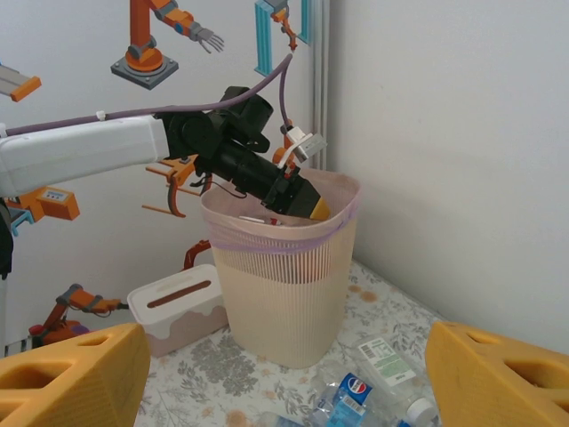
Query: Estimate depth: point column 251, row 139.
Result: 499 mm
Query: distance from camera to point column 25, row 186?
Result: 357 mm
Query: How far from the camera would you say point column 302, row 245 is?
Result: 495 mm
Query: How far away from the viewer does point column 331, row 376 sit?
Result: 613 mm
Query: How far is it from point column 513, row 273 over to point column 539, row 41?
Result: 386 mm
